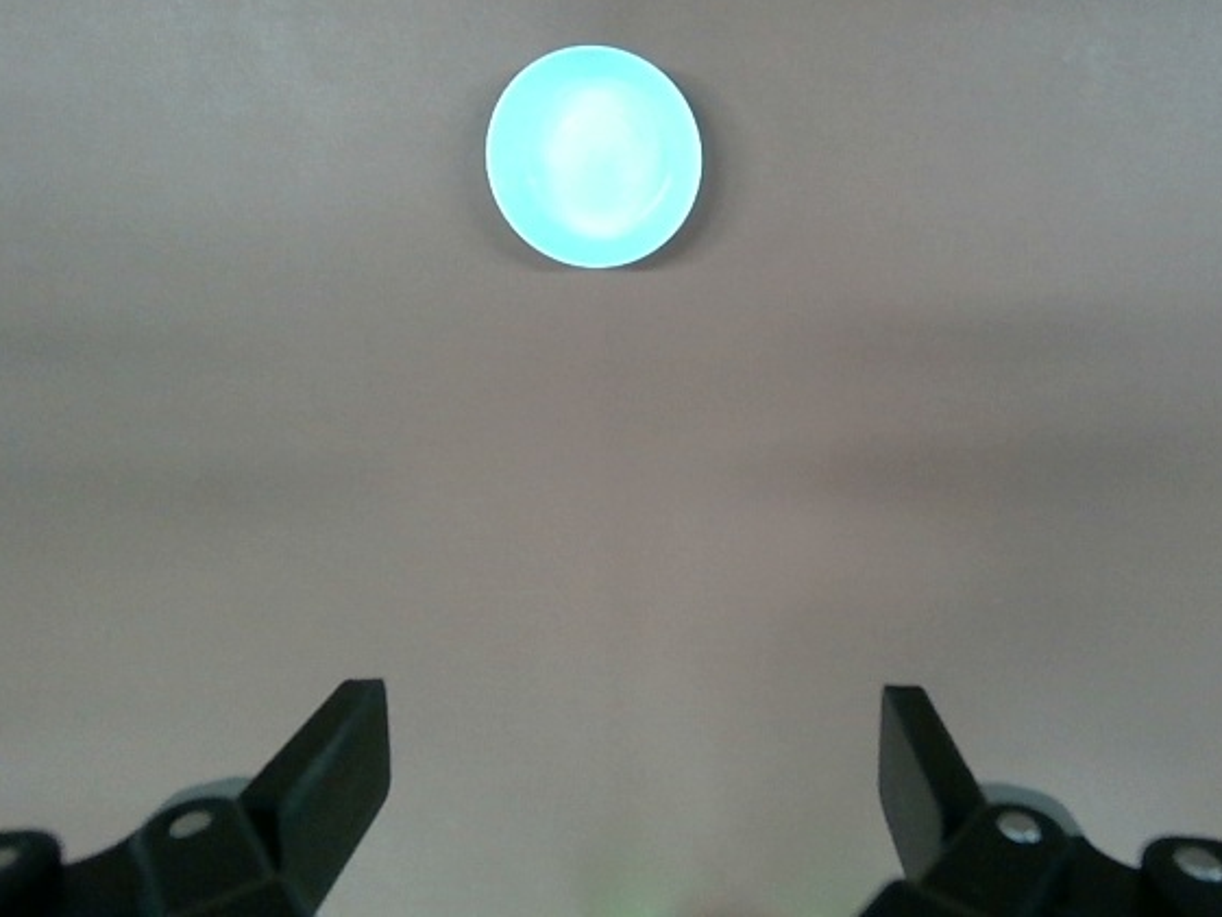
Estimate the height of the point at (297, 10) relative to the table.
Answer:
Around 0.0 cm
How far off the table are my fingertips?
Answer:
Around 39.2 cm
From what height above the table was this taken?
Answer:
Around 53.5 cm
